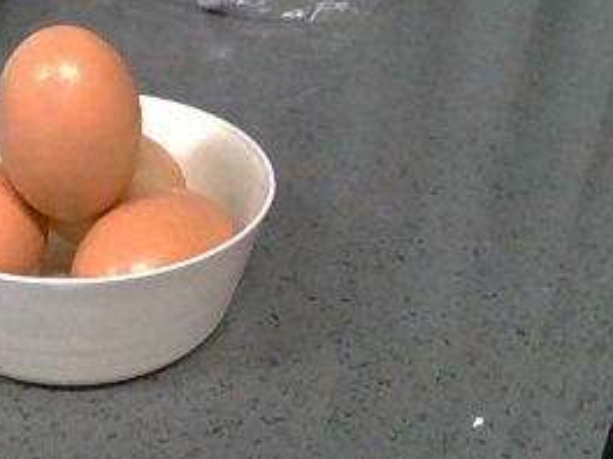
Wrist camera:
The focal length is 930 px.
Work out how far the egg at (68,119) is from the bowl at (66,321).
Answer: about 55 millimetres
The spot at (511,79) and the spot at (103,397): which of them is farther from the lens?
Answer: the spot at (511,79)
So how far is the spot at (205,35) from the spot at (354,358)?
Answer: about 291 millimetres
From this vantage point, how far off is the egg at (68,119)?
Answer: about 245 millimetres
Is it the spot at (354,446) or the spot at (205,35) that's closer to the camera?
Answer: the spot at (354,446)
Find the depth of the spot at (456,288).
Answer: about 325 millimetres
